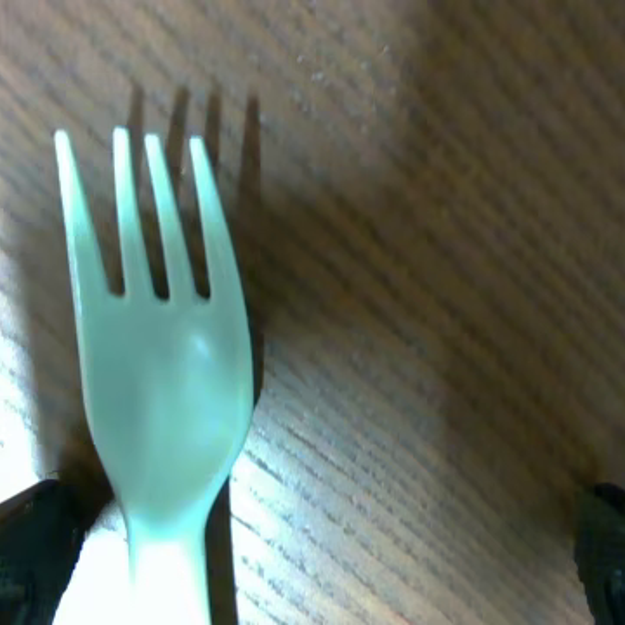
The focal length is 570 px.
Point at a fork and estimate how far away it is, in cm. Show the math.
Pixel: (167, 370)
Opposite edges: (84, 382), (251, 363)
Apparent size = sqrt((251 - 84)**2 + (382 - 363)**2) = 168 px
True size ~ 2.5 cm
Distance = focal length * true size / apparent size = 570 * 2.5 / 168 = 8.5 cm
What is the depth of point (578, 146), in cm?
7.6
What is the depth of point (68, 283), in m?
0.082
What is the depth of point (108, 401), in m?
0.083
